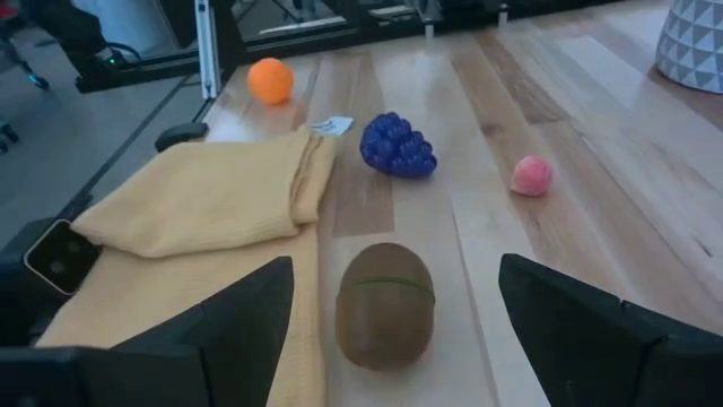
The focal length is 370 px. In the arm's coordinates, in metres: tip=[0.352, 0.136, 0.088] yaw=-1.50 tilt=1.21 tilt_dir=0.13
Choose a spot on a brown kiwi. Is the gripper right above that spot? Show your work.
Brown kiwi: pixel (385, 299)
Going straight down, the gripper lands at: (414, 405)
Offset right in the image ≈ -0.009 m
Offset up in the image ≈ 0.033 m
Image right, in the arm's axes = (cos(yaw), sin(yaw)) = (cos(-1.50), sin(-1.50)) = (0.071, -0.997)
Image up, in the arm's axes = (-sin(yaw), cos(yaw)) = (0.997, 0.071)
Move = offset right * image right + offset up * image up = -0.009 * (0.071, -0.997) + 0.033 * (0.997, 0.071) = (0.032, 0.011) m
Goal = tip + move = (0.352, 0.136) + (0.032, 0.011) = (0.384, 0.147) m
Distance to move = sqrt(0.032^2 + 0.011^2) = 0.034 m
Lined up (within 0.02 m)? 0.034 >= 0.02, so no
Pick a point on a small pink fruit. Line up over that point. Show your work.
Small pink fruit: pixel (531, 182)
Going straight down, the gripper lands at: (414, 405)
Offset right in the image ≈ 0.096 m
Offset up in the image ≈ 0.137 m
Image right, in the arm's axes = (cos(yaw), sin(yaw)) = (cos(-1.50), sin(-1.50)) = (0.071, -0.997)
Image up, in the arm's axes = (-sin(yaw), cos(yaw)) = (0.997, 0.071)
Move = offset right * image right + offset up * image up = 0.096 * (0.071, -0.997) + 0.137 * (0.997, 0.071) = (0.143, -0.086) m
Goal = tip + move = (0.352, 0.136) + (0.143, -0.086) = (0.495, 0.050) m
Distance to move = sqrt(0.143^2 + (-0.086)^2) = 0.167 m
Lined up already (within 0.02 m)? 0.167 >= 0.02, so no
